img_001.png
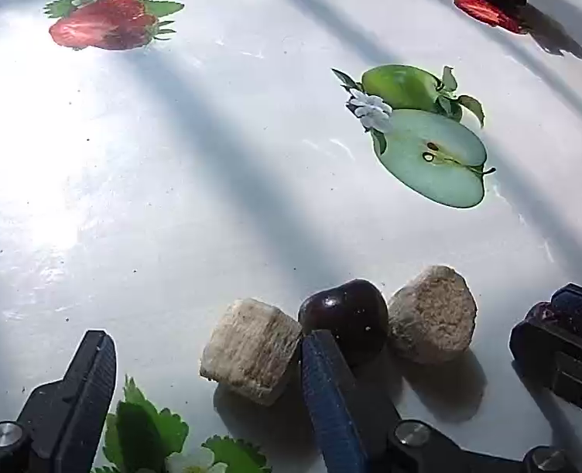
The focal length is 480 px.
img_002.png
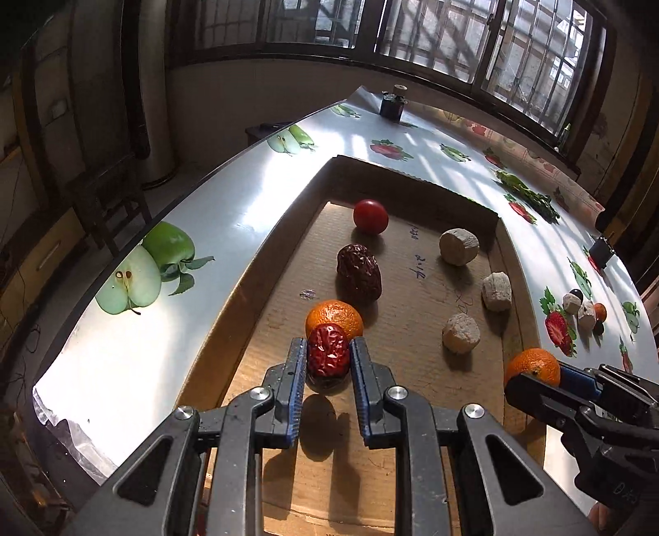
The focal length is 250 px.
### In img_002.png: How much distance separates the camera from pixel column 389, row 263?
~20.8 centimetres

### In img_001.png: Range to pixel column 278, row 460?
~12.5 centimetres

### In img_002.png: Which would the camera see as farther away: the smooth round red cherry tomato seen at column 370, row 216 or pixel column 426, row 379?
the smooth round red cherry tomato seen at column 370, row 216

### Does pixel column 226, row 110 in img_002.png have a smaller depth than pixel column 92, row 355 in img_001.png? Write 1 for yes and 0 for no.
0

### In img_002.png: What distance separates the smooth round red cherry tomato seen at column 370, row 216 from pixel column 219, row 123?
~163.9 centimetres

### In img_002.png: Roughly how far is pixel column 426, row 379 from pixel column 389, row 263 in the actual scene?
~9.9 centimetres

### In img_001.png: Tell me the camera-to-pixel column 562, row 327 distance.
~13.8 centimetres

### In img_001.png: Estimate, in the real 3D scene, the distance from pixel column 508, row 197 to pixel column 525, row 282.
~4.3 centimetres

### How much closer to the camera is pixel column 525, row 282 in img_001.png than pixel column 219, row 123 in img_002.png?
114.6 centimetres

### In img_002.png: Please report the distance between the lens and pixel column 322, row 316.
~13.9 centimetres

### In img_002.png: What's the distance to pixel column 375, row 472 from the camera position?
~11.0 centimetres

